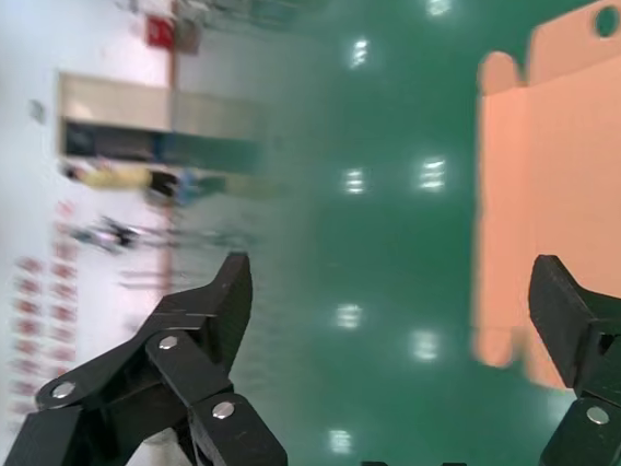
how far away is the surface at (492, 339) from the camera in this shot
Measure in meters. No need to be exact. The camera is 0.45 meters from the surface at (492, 339).
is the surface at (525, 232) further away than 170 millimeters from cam Yes
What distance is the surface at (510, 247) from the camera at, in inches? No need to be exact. It's roughly 17 inches from the lens.
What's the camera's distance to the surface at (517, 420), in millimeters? Estimated at 447 millimeters.
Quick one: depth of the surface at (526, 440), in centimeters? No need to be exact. Roughly 44 centimeters from the viewpoint.
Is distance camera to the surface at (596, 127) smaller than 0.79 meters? Yes
